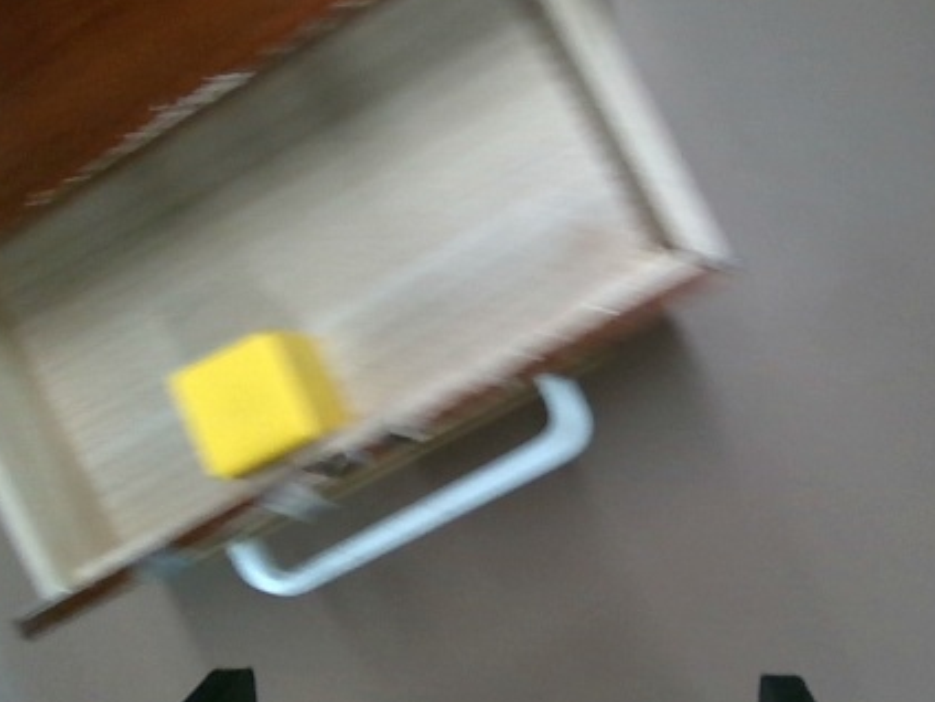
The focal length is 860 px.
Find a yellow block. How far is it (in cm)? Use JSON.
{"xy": [261, 398], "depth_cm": 35.2}
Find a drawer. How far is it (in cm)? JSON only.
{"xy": [450, 195], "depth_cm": 39.1}
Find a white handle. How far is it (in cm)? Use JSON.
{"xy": [563, 438], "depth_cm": 36.5}
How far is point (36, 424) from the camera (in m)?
0.405
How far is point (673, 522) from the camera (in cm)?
49.8
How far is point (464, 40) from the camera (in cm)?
38.9
